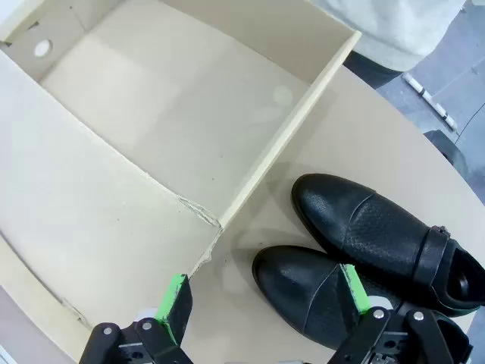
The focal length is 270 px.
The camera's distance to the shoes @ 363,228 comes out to 0.243 m.
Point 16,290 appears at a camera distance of 0.214 m.
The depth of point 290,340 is 0.268 m.
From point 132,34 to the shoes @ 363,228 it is 0.375 m.
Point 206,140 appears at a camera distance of 0.299 m.
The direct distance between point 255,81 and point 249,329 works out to 0.285 m.
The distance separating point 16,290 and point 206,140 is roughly 0.281 m.
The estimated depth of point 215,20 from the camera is 0.310 m.
